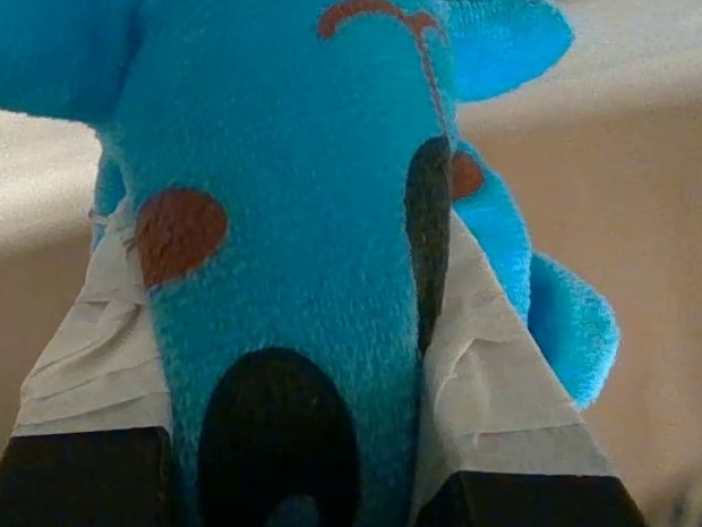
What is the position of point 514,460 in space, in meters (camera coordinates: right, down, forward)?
(0.016, 0.020, 0.082)

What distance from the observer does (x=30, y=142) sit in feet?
2.150

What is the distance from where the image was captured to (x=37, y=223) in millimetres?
669

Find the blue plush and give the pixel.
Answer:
[275, 177]

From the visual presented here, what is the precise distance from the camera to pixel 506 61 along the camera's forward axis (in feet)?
0.518

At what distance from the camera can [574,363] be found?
14.2cm

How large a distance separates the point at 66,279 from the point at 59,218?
0.285 feet

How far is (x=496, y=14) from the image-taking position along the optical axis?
0.505 feet

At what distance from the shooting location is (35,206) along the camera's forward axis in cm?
66.5

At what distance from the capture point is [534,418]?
88 millimetres

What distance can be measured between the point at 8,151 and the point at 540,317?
62.1 centimetres

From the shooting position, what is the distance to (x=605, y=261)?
3.943ft

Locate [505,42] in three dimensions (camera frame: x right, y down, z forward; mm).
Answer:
(30, -45, 155)
